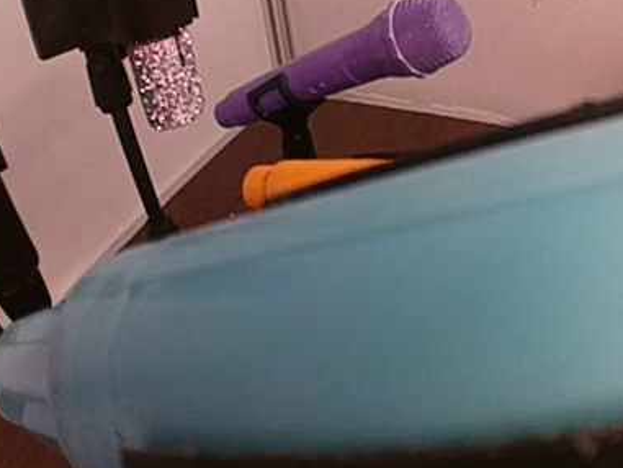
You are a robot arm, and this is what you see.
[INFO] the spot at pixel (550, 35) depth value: 622 mm
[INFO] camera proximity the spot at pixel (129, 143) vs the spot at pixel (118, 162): the spot at pixel (129, 143)
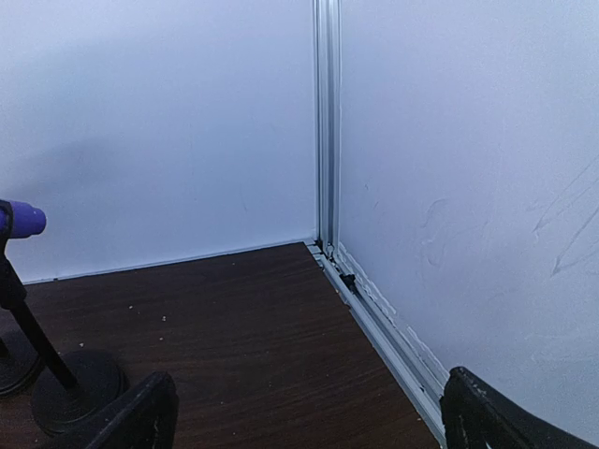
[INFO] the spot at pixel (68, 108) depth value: 358 mm
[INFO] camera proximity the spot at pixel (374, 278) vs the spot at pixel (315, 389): the spot at pixel (315, 389)
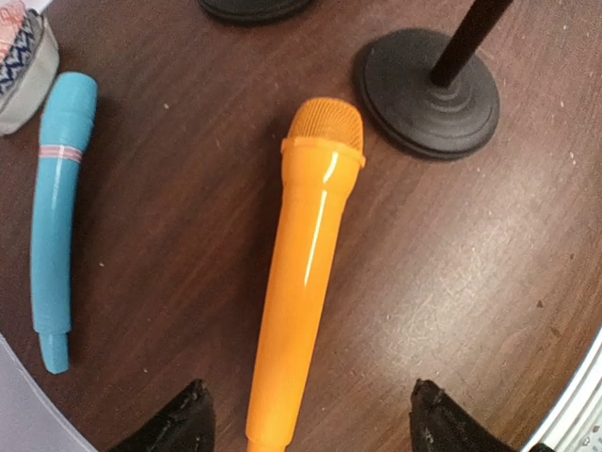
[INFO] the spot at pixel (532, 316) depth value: 200 mm
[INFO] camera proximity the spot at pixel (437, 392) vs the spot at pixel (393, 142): the spot at pixel (437, 392)
